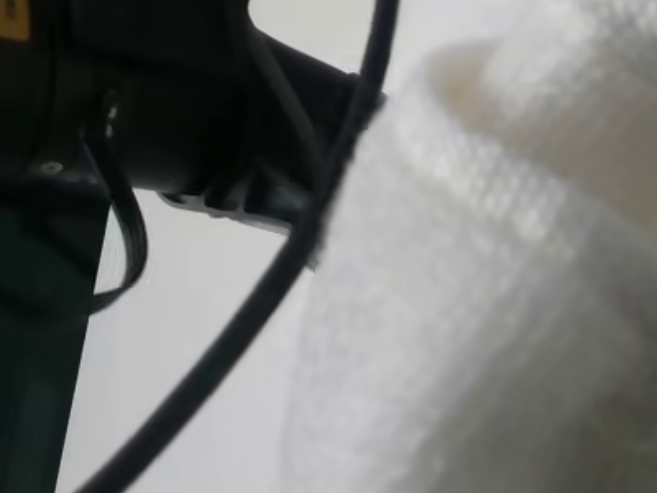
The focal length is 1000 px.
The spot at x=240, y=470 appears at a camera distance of 47.0 cm.
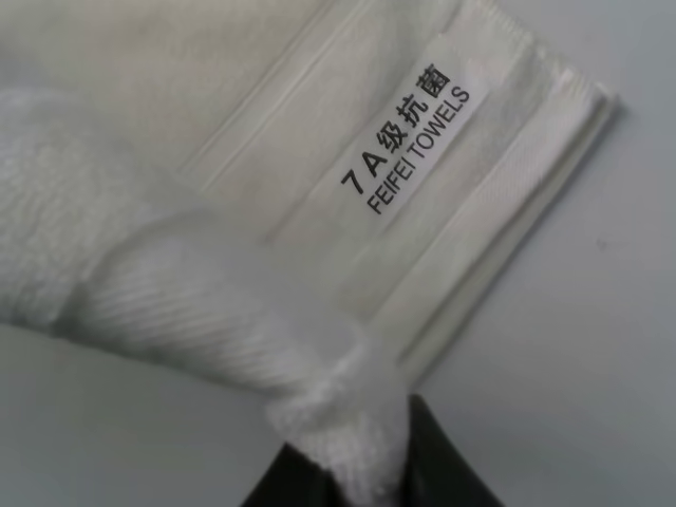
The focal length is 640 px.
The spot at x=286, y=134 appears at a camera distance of 23.5 cm.
